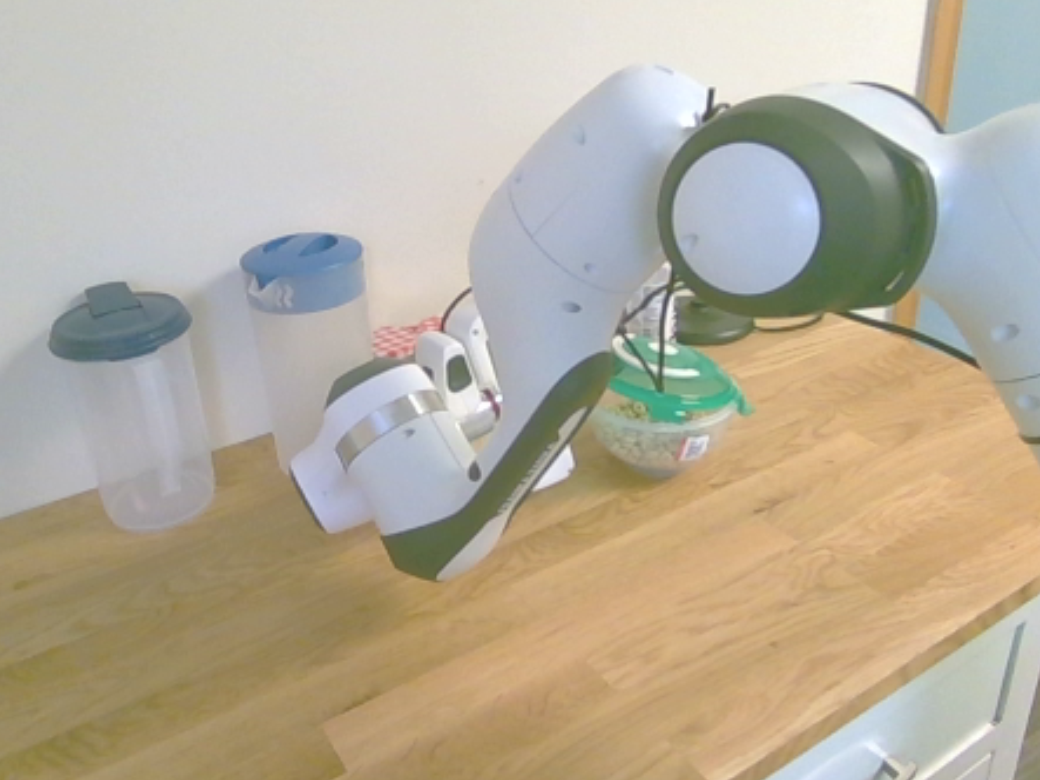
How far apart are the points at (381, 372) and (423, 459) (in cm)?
7.7
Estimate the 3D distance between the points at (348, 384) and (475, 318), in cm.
20.3
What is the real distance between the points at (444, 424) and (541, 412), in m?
0.163
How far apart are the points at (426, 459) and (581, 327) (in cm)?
20.4
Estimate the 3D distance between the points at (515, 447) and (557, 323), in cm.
9.9
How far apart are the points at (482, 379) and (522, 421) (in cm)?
3.7
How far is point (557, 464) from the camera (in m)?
0.910
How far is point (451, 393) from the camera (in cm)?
82.0
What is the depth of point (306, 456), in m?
0.785
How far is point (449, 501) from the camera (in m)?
0.675
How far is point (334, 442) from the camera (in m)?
0.745
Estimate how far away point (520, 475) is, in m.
0.624
